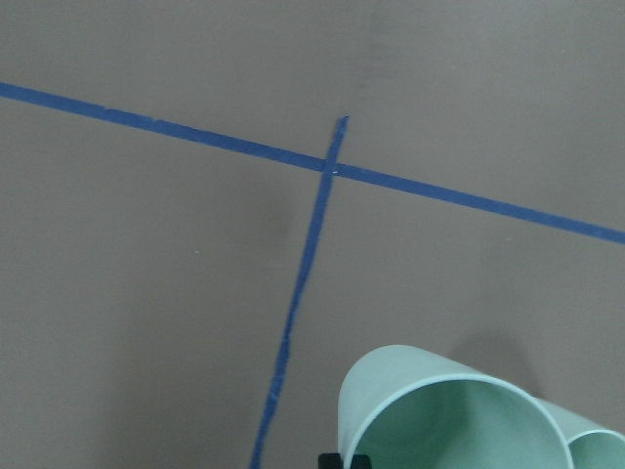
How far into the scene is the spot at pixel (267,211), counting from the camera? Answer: ~32.3 centimeters
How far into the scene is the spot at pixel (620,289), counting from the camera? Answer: ~36.0 centimeters
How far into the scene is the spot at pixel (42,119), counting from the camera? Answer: ~30.1 centimeters
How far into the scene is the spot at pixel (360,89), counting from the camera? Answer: ~32.5 centimeters
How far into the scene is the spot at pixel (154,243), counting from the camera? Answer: ~31.5 centimeters
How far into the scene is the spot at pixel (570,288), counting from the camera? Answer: ~35.5 centimeters
